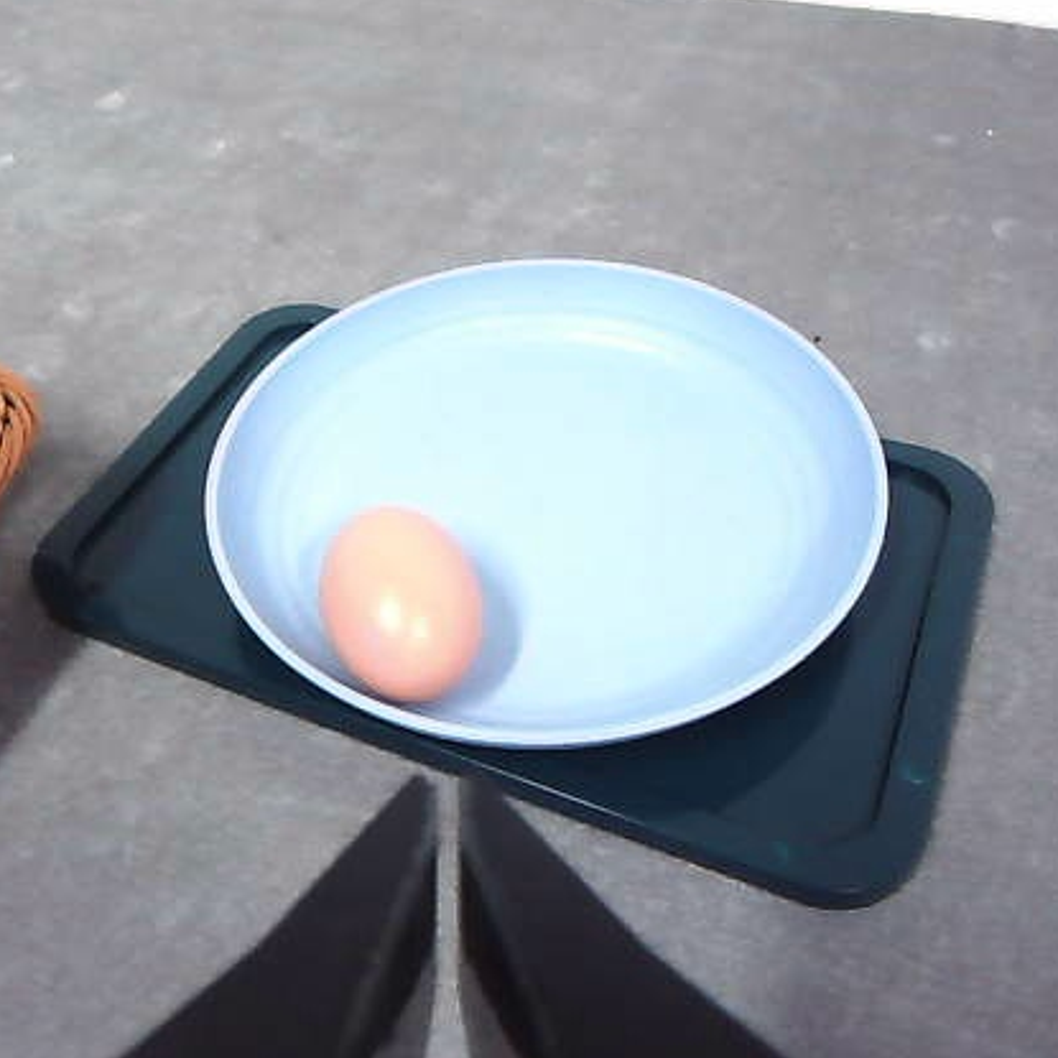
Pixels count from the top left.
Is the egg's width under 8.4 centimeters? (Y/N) Y
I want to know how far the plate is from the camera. 36.6 centimeters.
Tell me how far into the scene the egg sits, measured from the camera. 29.4 centimeters or so.
